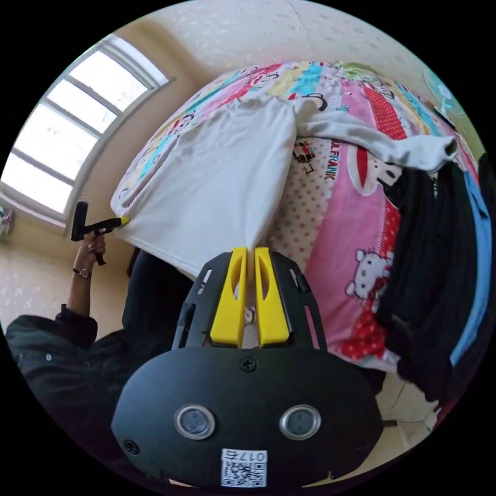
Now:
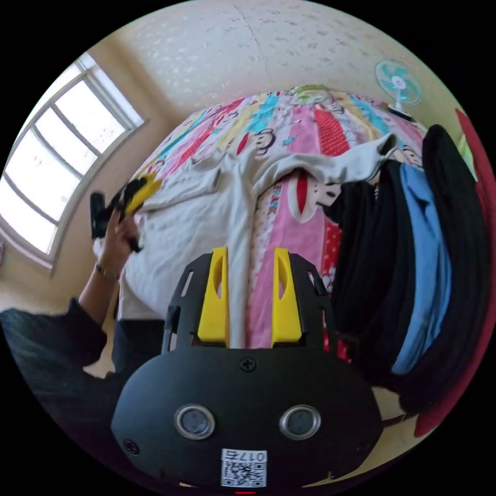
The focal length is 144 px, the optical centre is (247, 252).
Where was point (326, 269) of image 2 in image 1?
[384, 251]
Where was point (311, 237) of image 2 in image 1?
[372, 214]
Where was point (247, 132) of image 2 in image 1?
[292, 92]
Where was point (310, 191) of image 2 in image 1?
[371, 165]
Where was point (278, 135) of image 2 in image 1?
[329, 101]
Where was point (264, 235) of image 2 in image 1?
[322, 201]
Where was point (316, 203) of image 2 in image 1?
[377, 179]
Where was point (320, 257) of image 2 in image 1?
[380, 237]
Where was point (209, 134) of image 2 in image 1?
[246, 90]
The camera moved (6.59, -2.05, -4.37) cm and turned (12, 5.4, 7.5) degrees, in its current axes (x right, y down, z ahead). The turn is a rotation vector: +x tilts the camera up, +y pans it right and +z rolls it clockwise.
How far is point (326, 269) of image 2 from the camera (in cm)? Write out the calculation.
Same point in image 1: (384, 251)
Lens distortion: too large to triangulate
Estimated depth ≈ 23.5 cm
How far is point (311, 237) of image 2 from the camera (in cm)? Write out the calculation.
Same point in image 1: (372, 214)
Lens distortion: too large to triangulate
Estimated depth ≈ 26.7 cm
